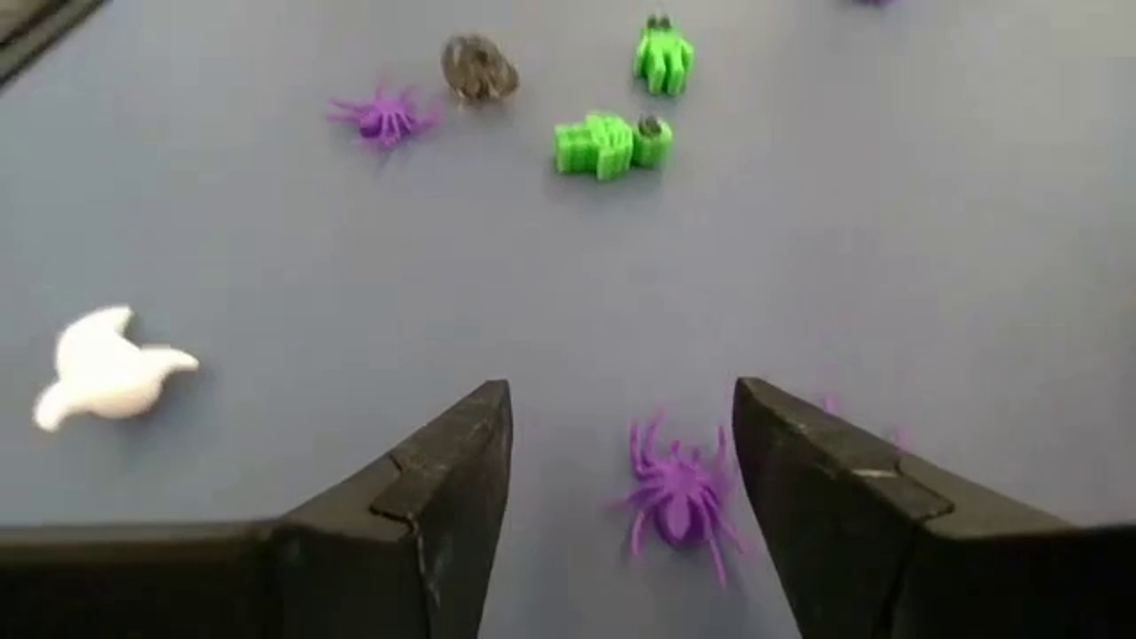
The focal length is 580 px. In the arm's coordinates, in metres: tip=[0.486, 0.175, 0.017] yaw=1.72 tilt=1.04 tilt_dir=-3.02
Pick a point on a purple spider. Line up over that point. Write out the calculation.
Purple spider: pixel (677, 494)
Going straight down, the gripper lands at: (607, 455)
Offset right in the image ≈ 0.014 m
Offset up in the image ≈ -0.008 m
Image right, in the arm's axes = (cos(yaw), sin(yaw)) = (cos(1.72), sin(1.72)) = (-0.149, 0.989)
Image up, in the arm's axes = (-sin(yaw), cos(yaw)) = (-0.989, -0.149)
Move = offset right · image right + offset up · image up = 0.014 · (-0.149, 0.989) + (-0.008) · (-0.989, -0.149) = (0.006, 0.015) m
New position = tip + move = (0.486, 0.175) + (0.006, 0.015) = (0.492, 0.190) m
Distance to move = √(0.006² + 0.015²) = 0.016 m
Lined up before moving (within 0.02 m)? 0.016 < 0.02, so yes
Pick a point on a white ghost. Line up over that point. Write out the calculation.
White ghost: pixel (103, 366)
Going straight down, the gripper lands at: (607, 455)
Offset right in the image ≈ -0.103 m
Offset up in the image ≈ 0.010 m
Image right, in the arm's axes = (cos(yaw), sin(yaw)) = (cos(1.72), sin(1.72)) = (-0.149, 0.989)
Image up, in the arm's axes = (-sin(yaw), cos(yaw)) = (-0.989, -0.149)
Move = offset right · image right + offset up · image up = -0.103 · (-0.149, 0.989) + 0.010 · (-0.989, -0.149) = (0.005, -0.103) m
New position = tip + move = (0.486, 0.175) + (0.005, -0.103) = (0.491, 0.072) m
Distance to move = √(0.005² + (-0.103)²) = 0.103 m
Lined up before moving (within 0.02 m)? 0.103 ≥ 0.02, so no
